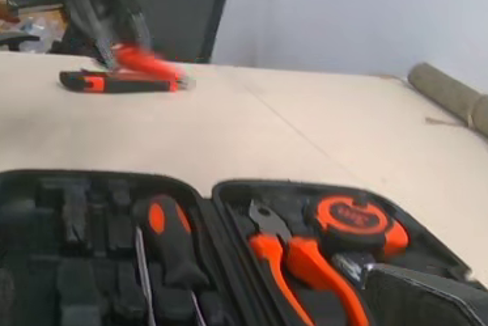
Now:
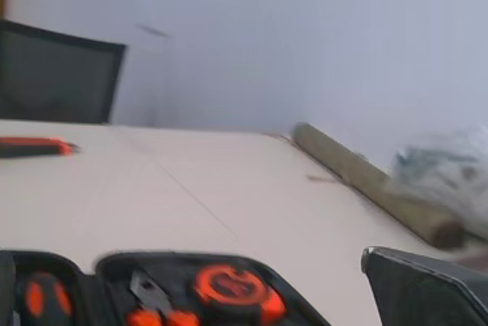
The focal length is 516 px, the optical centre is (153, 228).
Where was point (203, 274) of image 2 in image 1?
[322, 203]
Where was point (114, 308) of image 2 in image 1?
[236, 229]
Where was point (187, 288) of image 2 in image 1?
[306, 216]
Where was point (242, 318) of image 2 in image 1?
[365, 247]
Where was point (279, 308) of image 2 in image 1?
[403, 240]
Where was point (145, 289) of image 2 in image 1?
[263, 216]
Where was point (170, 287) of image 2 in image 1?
[287, 215]
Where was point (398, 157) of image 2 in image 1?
out of view
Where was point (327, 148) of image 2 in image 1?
[450, 89]
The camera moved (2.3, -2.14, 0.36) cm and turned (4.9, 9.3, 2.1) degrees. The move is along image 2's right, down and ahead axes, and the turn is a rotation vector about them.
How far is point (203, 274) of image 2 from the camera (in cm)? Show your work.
In image 1: (322, 203)
Lens distortion: small
Without the rotation = (322, 203) rotated by (-4.9, -9.3, -2.1) degrees = (233, 243)
Parallax in y = 243 - 274 = -31 px
Pixels from centre = 243 - 228 = 15 px
Depth = (focal length * move down - pixels from centre * move ahead) / parallax = (516 * (-2.14) - 15 * 0.36) / (-31) = (-1104.24 - 5.4) / (-31) = -1109.64 / (-31) = 35.8 cm
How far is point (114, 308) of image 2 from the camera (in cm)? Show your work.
In image 1: (236, 229)
Lens distortion: small
Without the rotation = (236, 229) rotated by (-4.9, -9.3, -2.1) degrees = (152, 272)
Parallax in x = 152 - 114 = 38 px
Pixels from centre = 152 - 153 = -1 px
Depth = (focal length * move right - pixels from centre * move ahead) / parallax = (516 * 2.3 - (-1) * 0.36) / 38 = (1186.8 - (-0.36)) / 38 = 1187.16 / 38 = 31.2 cm
